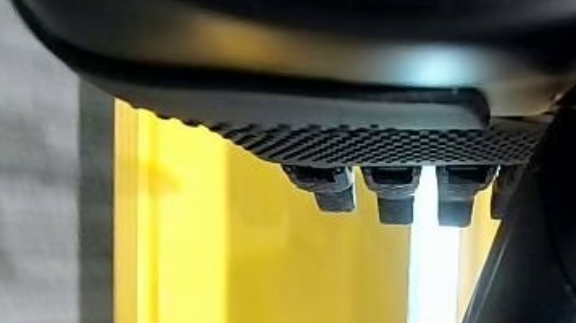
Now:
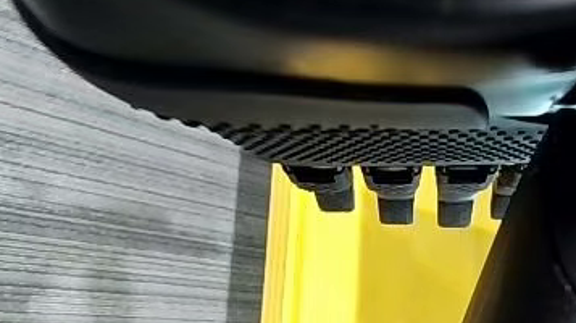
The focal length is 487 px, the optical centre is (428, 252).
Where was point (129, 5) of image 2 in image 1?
on the gripper
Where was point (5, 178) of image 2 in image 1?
out of view
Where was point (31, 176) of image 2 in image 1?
out of view
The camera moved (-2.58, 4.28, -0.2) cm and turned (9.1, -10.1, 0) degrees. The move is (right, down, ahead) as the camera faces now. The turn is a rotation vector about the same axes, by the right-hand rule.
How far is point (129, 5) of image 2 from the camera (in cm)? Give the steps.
In image 1: it moves with the camera, so can't triangulate
Depth ≈ 4.9 cm
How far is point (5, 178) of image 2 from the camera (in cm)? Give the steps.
In image 1: out of view, so can't triangulate
Depth ≈ 51.5 cm
